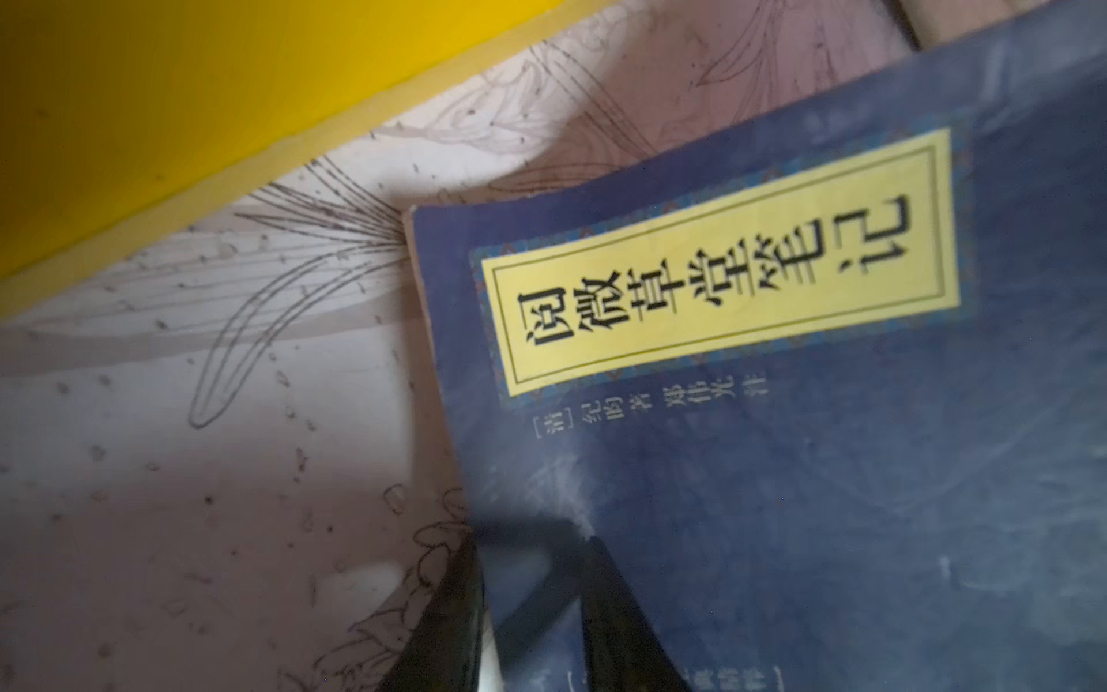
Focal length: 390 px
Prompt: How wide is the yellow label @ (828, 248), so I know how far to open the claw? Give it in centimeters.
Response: 2.8 cm

